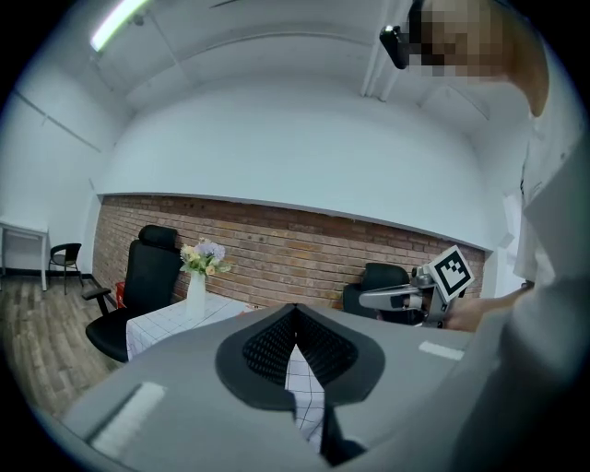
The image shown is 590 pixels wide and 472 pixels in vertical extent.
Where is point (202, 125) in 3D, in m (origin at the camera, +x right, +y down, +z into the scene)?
(-0.846, -1.015, 0.952)

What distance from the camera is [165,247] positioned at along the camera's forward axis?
0.861 meters

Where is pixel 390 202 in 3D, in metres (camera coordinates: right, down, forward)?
(0.642, -0.218, 0.804)

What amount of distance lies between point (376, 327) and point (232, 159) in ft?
3.644

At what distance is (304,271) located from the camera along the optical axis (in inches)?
35.07

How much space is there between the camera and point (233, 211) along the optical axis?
38.03 inches

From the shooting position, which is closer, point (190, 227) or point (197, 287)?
point (197, 287)

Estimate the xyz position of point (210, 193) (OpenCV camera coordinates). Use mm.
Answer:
(-563, -286, 843)

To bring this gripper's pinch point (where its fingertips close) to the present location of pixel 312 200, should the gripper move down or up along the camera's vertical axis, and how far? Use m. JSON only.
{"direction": "up", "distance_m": 0.261}

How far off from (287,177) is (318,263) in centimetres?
58.9

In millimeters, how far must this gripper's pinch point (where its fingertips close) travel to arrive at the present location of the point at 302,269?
803

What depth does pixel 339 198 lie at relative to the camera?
0.812m

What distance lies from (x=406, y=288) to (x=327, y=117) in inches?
50.15

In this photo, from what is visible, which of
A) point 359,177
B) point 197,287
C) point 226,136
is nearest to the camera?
point 197,287

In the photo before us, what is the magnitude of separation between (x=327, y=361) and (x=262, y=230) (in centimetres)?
91.1

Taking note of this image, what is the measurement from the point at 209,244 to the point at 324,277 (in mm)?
702

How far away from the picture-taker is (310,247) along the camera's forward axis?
91.2cm

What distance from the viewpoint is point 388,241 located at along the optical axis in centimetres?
90.0

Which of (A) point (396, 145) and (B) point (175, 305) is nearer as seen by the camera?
(B) point (175, 305)

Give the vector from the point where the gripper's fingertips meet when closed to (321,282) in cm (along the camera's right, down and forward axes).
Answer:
(17.3, 25.9, 76.7)

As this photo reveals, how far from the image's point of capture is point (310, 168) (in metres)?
0.846

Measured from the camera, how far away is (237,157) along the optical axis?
2.874 ft

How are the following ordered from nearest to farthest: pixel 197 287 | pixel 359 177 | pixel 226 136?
pixel 197 287, pixel 359 177, pixel 226 136

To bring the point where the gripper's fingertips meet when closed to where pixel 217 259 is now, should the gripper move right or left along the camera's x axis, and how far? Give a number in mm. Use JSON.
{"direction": "left", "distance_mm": 341}

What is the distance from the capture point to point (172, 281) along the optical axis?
0.832 m

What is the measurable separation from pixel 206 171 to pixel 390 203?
4.303ft

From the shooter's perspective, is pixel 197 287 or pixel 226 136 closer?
pixel 197 287
